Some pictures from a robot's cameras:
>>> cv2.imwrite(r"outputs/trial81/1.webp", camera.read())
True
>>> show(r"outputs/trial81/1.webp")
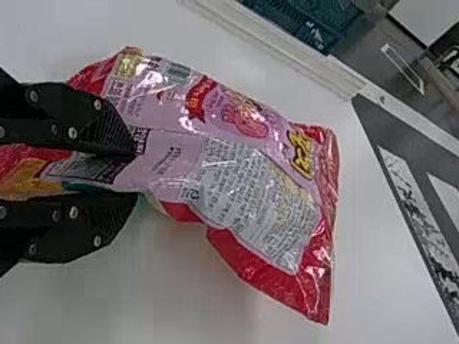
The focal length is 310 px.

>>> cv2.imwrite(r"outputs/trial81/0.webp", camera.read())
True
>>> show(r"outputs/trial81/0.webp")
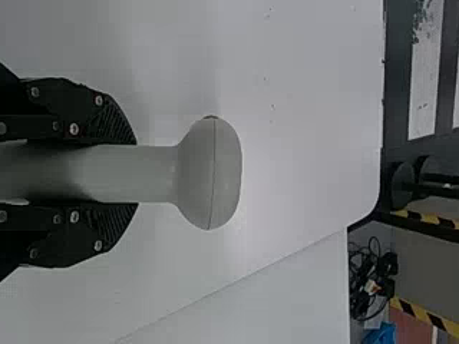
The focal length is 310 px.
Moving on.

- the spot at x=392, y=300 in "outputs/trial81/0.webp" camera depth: 217 cm
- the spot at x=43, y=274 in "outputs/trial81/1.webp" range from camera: 17 cm
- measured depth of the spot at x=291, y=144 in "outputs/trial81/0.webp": 35 cm
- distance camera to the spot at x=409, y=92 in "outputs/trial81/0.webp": 199 cm
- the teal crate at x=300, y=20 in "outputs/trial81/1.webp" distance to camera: 56 cm
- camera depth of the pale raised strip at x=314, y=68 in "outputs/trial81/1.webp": 56 cm
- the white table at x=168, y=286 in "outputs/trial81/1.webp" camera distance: 21 cm
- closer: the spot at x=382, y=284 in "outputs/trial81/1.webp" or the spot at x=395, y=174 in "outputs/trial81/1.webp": The spot at x=382, y=284 in "outputs/trial81/1.webp"
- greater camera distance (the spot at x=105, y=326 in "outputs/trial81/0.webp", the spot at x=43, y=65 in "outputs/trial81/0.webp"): The spot at x=105, y=326 in "outputs/trial81/0.webp"
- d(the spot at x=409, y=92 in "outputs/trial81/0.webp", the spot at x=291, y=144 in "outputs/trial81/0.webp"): 203 cm
